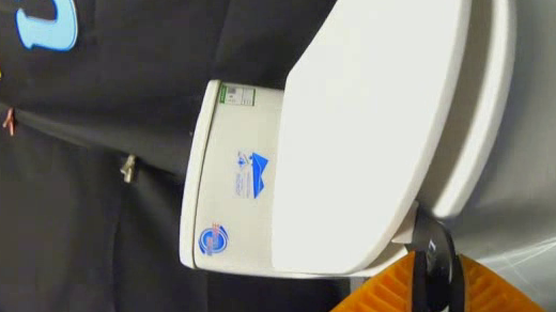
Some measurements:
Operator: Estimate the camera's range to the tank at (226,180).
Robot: 56.9cm
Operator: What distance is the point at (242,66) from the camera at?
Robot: 94.7cm
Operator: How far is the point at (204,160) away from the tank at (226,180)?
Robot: 5.1cm
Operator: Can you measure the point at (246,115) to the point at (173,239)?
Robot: 90.8cm
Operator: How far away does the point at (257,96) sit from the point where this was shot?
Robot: 65.2cm
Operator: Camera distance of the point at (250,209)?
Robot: 55.1cm
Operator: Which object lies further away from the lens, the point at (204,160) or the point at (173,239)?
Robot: the point at (173,239)
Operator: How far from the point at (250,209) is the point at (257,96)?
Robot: 23.9cm
